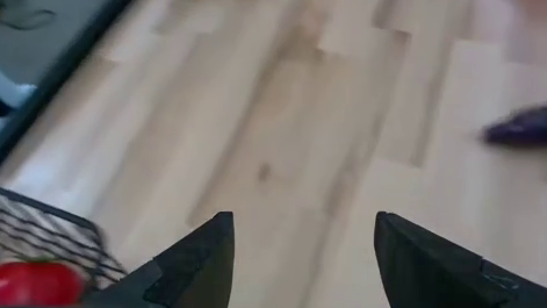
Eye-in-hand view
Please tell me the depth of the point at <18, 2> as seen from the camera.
Approximately 2193mm
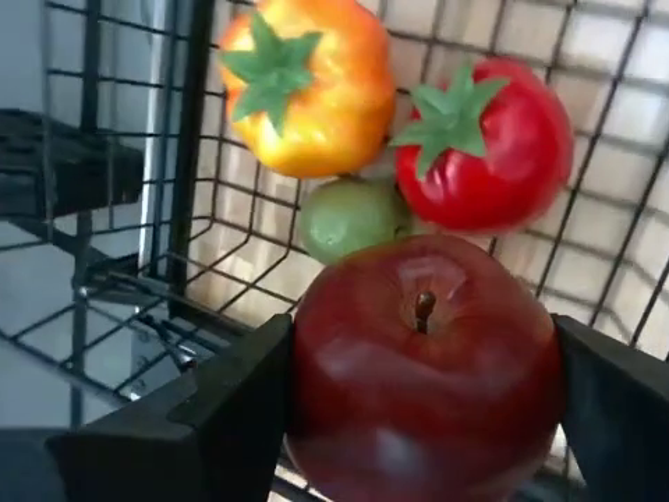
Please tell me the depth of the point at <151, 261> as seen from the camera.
Approximately 298mm
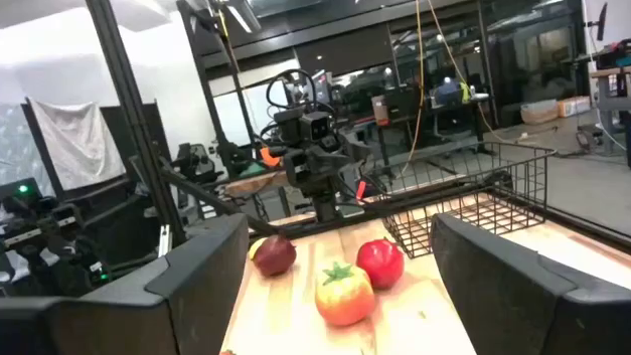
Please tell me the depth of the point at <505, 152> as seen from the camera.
Approximately 3876mm
